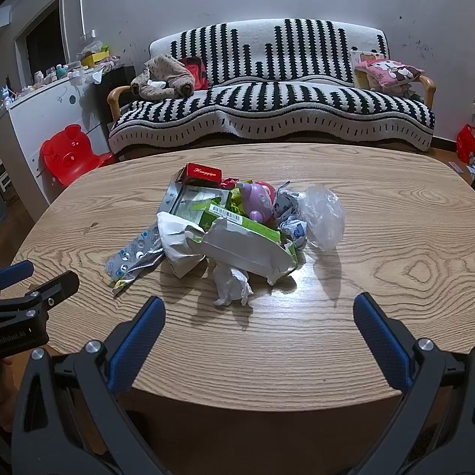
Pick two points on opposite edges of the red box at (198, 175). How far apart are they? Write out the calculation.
Actual span ≈ 6.2 cm
Edge pixels: (179, 171), (221, 181)
Apparent span = √((221 − 179)² + (181 − 171)²) = 43 px
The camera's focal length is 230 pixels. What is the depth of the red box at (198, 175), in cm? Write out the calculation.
Depth = focal length × actual span / apparent span = 230 × 6.2 / 43 = 33.2 cm
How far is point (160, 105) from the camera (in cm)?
92.1
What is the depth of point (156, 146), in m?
0.96
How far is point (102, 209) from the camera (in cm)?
41.2
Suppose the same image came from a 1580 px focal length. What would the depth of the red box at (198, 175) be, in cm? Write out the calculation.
Depth = focal length × actual span / apparent span = 1580 × 6.2 / 43 = 227.8 cm
